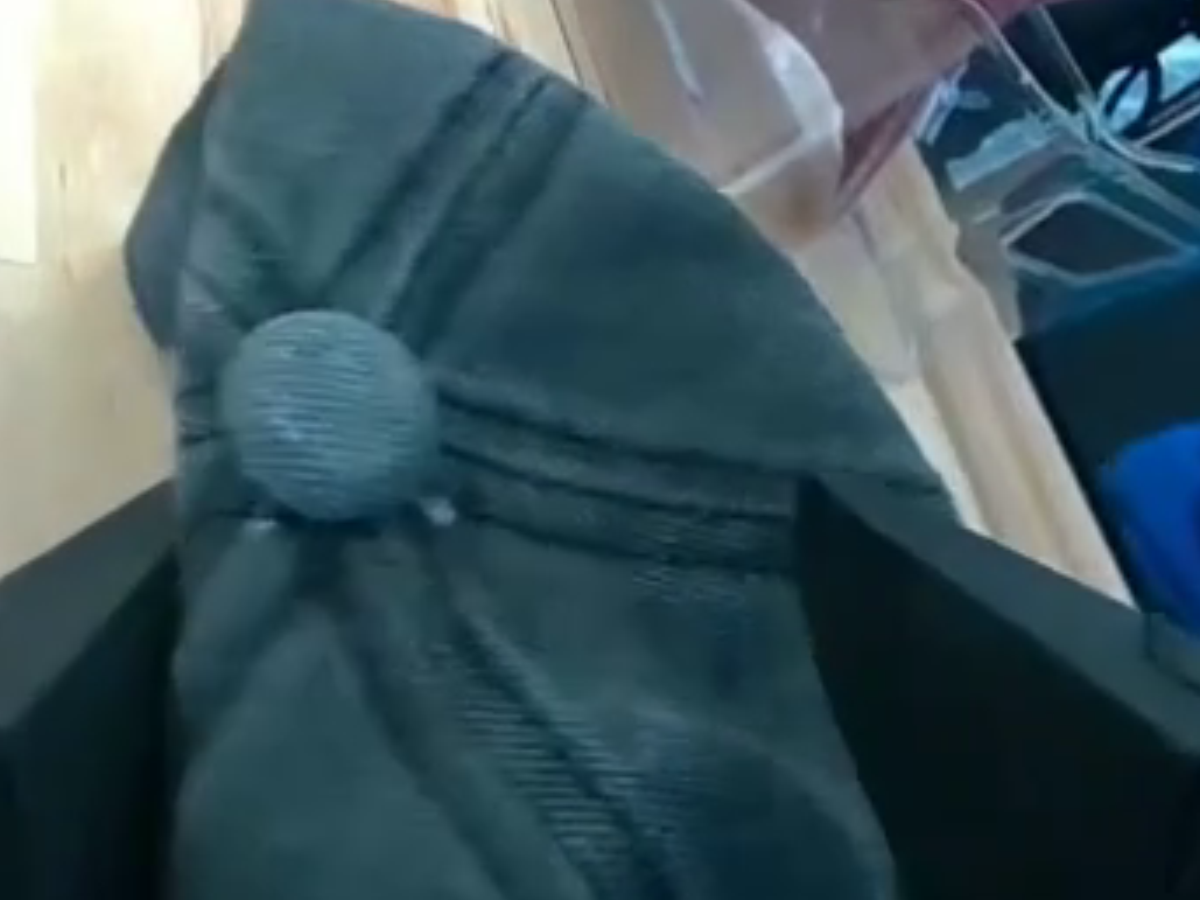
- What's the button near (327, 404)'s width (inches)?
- 0.7 inches.
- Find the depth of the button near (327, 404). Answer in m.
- 0.088 meters.
